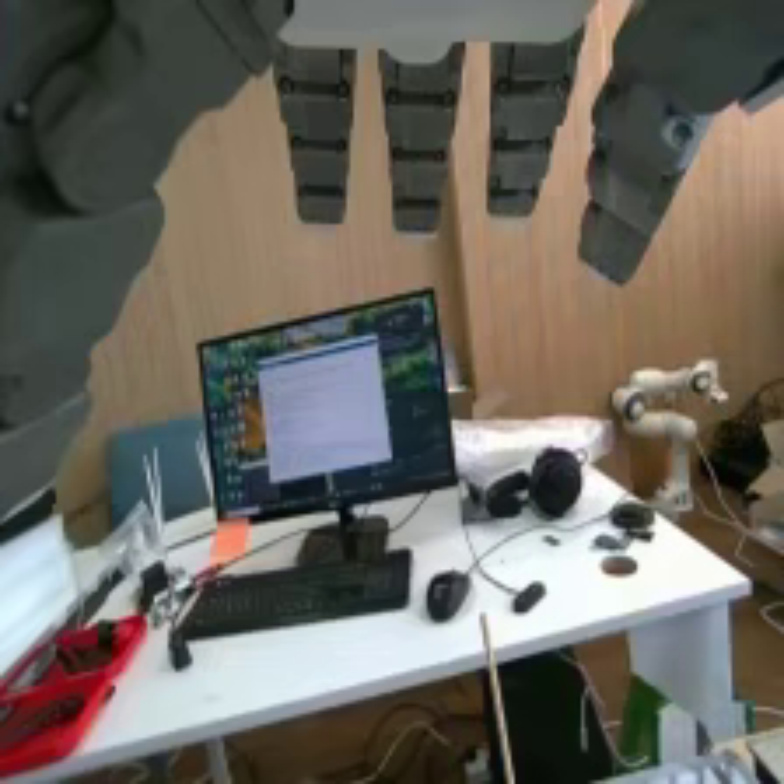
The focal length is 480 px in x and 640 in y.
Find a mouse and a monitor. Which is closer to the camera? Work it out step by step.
Mouse: at (449, 596), depth ~ 79.1 cm
Monitor: at (327, 411), depth ~ 106.0 cm
Depths: 79.1 < 106.0
Closer to the camera: mouse
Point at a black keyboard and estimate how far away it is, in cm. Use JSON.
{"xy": [299, 596], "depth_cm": 90.9}
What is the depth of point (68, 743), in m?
0.676
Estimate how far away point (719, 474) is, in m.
2.884
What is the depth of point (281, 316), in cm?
281.6
